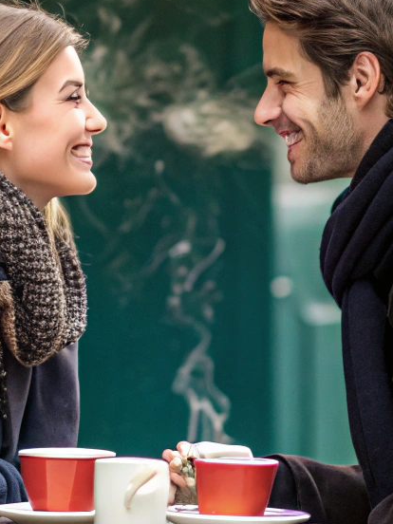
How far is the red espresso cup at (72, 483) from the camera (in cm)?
442.2
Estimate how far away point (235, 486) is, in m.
4.391
